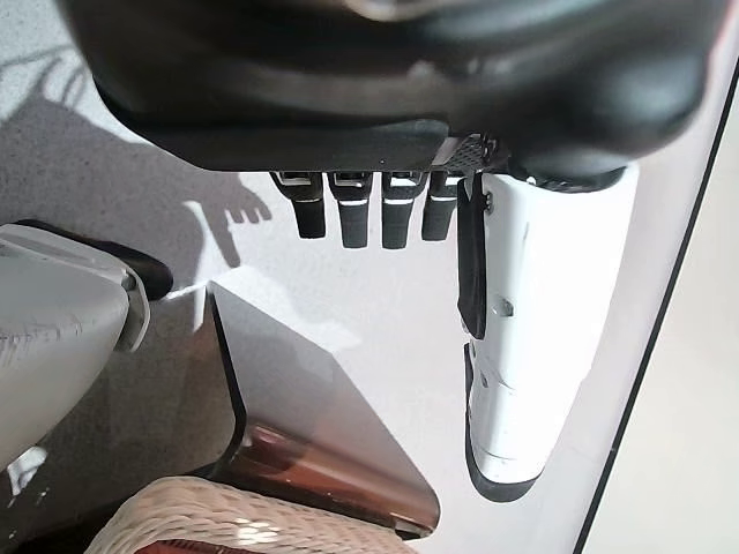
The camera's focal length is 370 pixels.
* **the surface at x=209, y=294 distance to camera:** 583 mm
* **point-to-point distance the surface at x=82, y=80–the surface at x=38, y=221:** 179 mm
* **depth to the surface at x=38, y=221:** 449 mm
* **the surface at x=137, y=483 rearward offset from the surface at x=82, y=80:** 116 mm
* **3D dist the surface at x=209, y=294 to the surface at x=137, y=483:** 303 mm
